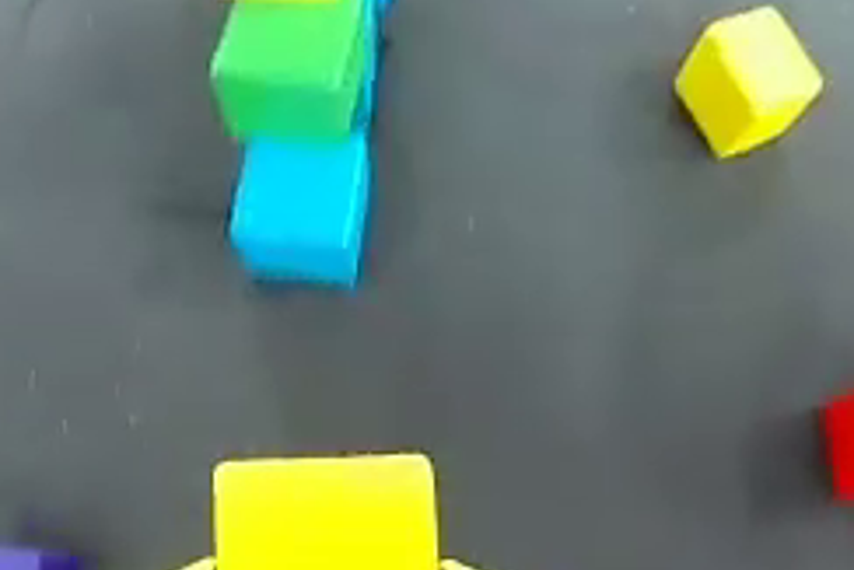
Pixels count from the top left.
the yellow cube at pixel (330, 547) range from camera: 10.4cm
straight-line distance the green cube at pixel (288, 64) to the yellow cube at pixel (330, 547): 10.3cm
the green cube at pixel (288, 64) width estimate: 3.4cm
